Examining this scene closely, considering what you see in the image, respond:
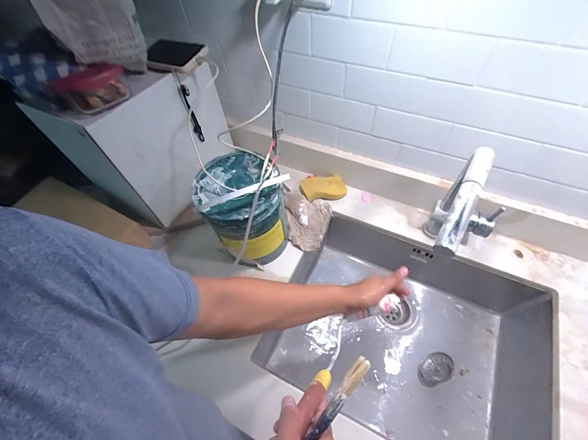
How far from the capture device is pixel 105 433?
19.2 centimetres

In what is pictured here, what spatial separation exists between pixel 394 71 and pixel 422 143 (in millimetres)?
167

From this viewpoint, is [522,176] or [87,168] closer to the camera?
[522,176]

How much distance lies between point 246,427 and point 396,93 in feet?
2.26

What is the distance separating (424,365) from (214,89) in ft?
2.73

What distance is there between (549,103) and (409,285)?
21.59 inches

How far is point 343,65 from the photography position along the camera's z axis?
53.9 cm

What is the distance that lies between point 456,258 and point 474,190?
0.34 metres

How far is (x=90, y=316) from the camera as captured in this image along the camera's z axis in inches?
8.01

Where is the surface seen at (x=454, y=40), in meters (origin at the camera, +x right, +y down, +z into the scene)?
(0.250, -0.280, 0.429)

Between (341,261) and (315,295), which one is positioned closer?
(315,295)

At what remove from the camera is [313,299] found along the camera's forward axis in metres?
0.47

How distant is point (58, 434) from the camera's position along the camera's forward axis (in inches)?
6.62

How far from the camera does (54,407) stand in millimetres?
168

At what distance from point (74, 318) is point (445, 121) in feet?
2.04

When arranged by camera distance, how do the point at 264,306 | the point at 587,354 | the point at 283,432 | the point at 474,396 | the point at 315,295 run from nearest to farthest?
the point at 283,432
the point at 264,306
the point at 315,295
the point at 587,354
the point at 474,396

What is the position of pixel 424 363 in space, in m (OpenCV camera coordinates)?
(0.343, 0.377, 0.722)

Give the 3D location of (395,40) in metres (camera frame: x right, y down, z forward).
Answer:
(0.175, -0.309, 0.474)

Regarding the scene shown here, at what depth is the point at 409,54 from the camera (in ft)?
1.57

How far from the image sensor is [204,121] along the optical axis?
66.7 centimetres

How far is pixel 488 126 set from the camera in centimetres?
50.6

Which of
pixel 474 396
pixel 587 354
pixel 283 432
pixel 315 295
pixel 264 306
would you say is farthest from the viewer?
pixel 474 396

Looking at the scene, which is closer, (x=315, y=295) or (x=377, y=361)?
(x=315, y=295)
